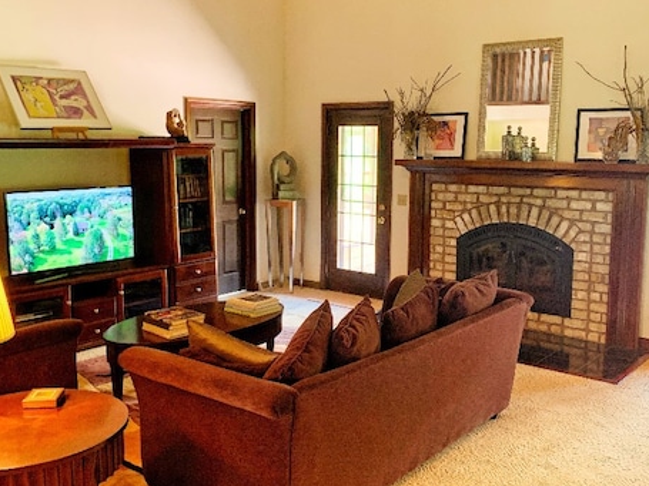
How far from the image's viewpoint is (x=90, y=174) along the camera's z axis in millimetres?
6069

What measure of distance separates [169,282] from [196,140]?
1.65m

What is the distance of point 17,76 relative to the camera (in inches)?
215

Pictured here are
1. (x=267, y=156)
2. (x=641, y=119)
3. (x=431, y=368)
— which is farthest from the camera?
(x=267, y=156)

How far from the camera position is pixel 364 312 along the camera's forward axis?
316cm

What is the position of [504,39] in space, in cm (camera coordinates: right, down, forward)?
(160, -182, 618)

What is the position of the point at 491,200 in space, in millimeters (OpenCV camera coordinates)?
(1524, -391, 6349)

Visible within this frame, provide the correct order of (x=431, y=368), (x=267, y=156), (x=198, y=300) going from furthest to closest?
(x=267, y=156) → (x=198, y=300) → (x=431, y=368)

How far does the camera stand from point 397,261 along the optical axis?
7190 millimetres

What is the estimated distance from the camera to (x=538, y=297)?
20.3 ft

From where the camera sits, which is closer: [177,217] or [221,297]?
[177,217]

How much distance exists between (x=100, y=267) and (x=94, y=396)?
3193mm

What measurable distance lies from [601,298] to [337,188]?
3.05 meters

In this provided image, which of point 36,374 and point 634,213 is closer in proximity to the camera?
point 36,374

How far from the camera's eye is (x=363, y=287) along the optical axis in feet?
24.8

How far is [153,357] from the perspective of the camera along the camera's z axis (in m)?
3.05

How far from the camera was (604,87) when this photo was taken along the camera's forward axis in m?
5.70

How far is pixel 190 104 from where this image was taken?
687 cm

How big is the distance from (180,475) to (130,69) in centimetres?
428

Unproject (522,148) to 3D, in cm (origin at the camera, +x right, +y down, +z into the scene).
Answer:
(173, -82, 607)

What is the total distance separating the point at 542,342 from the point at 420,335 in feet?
9.16

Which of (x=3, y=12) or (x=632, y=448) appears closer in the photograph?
(x=632, y=448)

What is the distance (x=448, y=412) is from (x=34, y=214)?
3579mm
